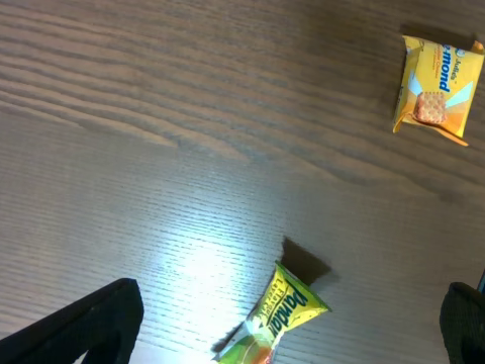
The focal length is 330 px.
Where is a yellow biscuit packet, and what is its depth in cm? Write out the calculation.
Position in the image: (443, 67)
Opposite edges: (434, 128), (444, 45)
Apparent size = sqrt((444 - 434)**2 + (128 - 45)**2) = 84 px
Physical size ~ 5.8 cm
Depth = focal length * physical size / apparent size = 330 * 5.8 / 84 = 22.8 cm
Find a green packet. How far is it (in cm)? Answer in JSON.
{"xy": [290, 304], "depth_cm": 24.7}
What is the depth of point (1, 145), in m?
0.260
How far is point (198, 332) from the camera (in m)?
0.287
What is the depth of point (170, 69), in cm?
25.4
